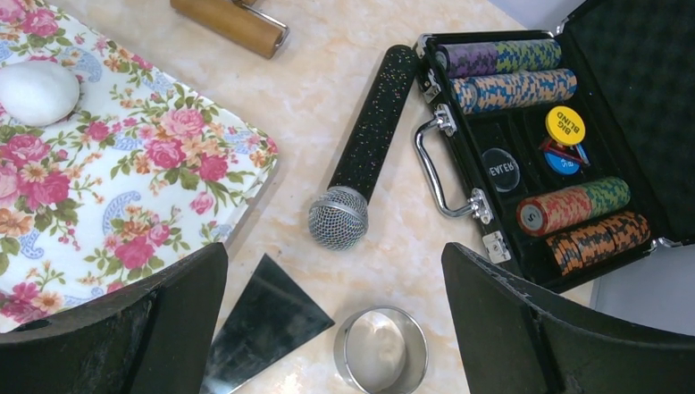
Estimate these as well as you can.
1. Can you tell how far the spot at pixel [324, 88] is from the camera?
Approx. 40.2cm.
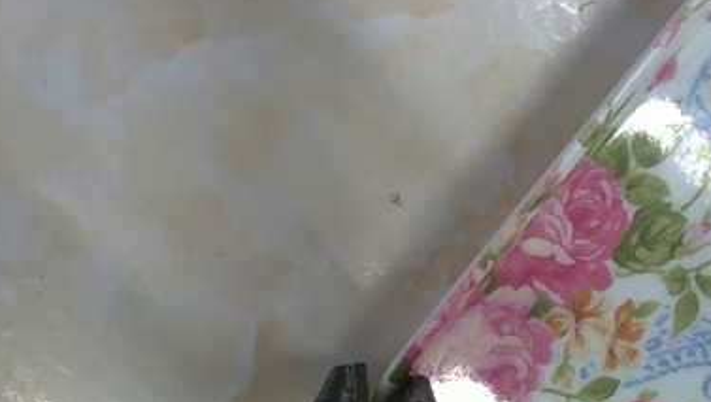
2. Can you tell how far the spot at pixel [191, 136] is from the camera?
Approx. 13.8cm.
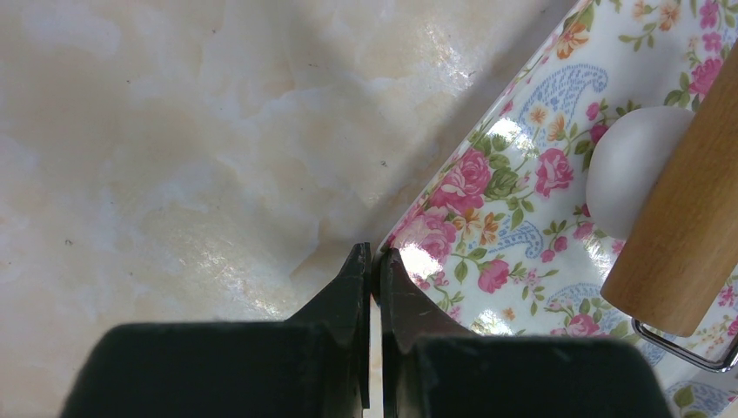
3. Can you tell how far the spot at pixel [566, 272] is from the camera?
Approx. 17.1cm.
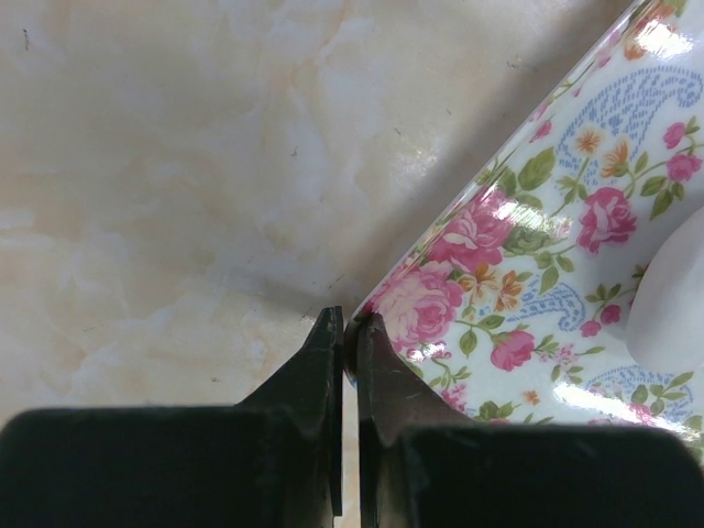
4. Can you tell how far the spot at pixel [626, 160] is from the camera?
Approx. 13.4cm.
